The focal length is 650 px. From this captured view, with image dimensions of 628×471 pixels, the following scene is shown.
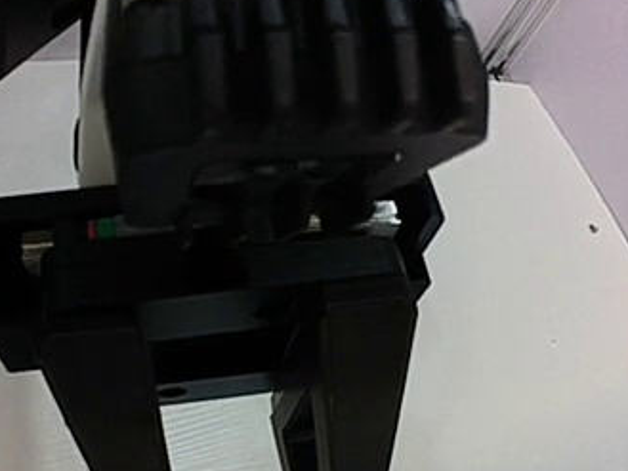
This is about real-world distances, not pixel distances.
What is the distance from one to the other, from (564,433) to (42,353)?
50.9cm

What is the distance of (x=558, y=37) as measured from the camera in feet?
2.585

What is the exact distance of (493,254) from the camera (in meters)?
0.613

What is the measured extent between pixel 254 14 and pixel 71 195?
8.2 cm

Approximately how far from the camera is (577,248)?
0.668 metres

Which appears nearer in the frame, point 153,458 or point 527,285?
point 153,458

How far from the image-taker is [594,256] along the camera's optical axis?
26.50 inches

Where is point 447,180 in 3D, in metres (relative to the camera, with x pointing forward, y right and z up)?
(0.651, 0.135, 0.057)

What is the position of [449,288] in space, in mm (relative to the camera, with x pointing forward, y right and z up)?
(564, 119, -46)

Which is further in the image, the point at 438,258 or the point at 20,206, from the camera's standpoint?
the point at 438,258

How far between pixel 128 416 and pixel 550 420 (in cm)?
49.0

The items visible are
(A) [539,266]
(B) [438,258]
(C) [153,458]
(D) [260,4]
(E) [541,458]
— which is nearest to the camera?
(D) [260,4]

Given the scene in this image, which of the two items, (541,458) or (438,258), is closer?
(541,458)

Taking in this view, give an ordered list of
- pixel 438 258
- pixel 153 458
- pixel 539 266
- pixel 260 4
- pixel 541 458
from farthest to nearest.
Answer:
1. pixel 539 266
2. pixel 438 258
3. pixel 541 458
4. pixel 153 458
5. pixel 260 4

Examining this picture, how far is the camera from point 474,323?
0.551 meters

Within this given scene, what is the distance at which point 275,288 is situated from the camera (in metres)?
0.121

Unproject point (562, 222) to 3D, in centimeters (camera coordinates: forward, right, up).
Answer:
(68.6, 27.4, 1.8)

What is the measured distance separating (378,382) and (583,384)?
1.664 feet

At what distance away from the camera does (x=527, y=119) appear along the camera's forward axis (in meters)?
0.788

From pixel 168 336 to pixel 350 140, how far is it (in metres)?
0.082

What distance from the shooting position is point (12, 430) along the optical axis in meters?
0.364

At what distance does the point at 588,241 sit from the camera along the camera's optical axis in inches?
27.00

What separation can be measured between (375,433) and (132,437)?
46 millimetres
